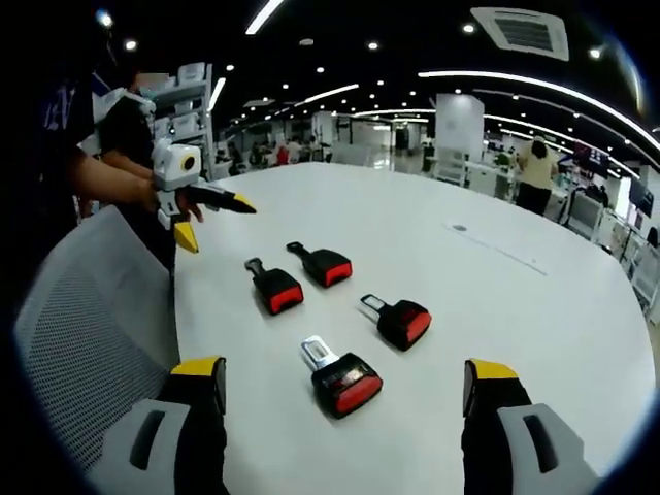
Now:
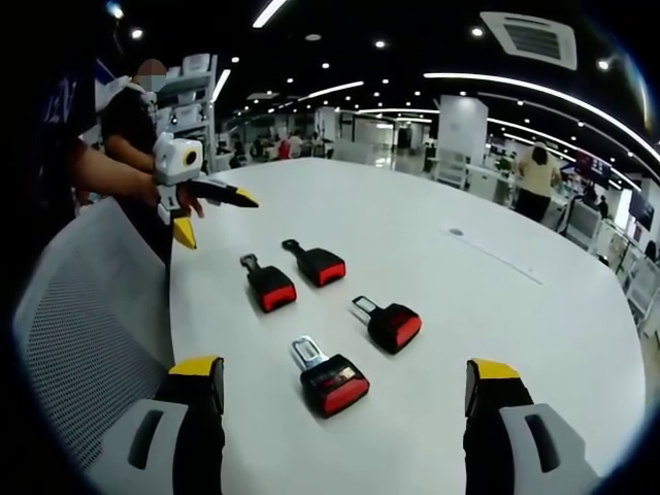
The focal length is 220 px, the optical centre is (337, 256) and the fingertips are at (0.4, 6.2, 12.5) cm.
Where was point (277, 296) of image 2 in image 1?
[284, 298]
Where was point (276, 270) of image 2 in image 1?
[282, 272]
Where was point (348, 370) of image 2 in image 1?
[360, 368]
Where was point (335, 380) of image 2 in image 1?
[348, 379]
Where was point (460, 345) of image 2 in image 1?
[468, 339]
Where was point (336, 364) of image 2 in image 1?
[348, 363]
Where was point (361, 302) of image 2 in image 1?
[369, 300]
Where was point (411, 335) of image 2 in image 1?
[422, 331]
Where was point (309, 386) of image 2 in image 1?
[321, 386]
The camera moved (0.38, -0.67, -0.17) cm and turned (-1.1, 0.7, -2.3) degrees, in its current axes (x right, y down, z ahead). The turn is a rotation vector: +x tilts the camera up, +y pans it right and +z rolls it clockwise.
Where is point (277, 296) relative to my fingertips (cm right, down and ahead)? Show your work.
In image 1: (284, 298)
Lens distortion: small
With the camera's turn undone = (284, 298) rotated by (1.1, -0.7, 2.3) degrees = (280, 292)
Disparity in y = 292 - 296 = -4 px, too small to triangulate
Depth by eye ≈ 26.2 cm
Right of the camera ≈ -7.4 cm
Down from the camera ≈ 5.0 cm
From the fingertips = (right, down, depth) - fingertips = (-7.4, 5.0, 26.2) - (0.4, 6.2, 12.5) = (-7.8, -1.2, 13.7) cm
Between the fingers? no
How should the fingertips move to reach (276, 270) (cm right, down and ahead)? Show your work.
In image 1: (282, 272)
Lens distortion: small
With the camera's turn undone = (282, 272) rotated by (1.1, -0.7, 2.3) degrees = (279, 266)
Disparity in y = 266 - 270 = -4 px, too small to triangulate
Depth by eye ≈ 30.1 cm
Right of the camera ≈ -8.5 cm
Down from the camera ≈ 2.0 cm
From the fingertips = (right, down, depth) - fingertips = (-8.5, 2.0, 30.1) - (0.4, 6.2, 12.5) = (-8.9, -4.2, 17.6) cm
Between the fingers? no
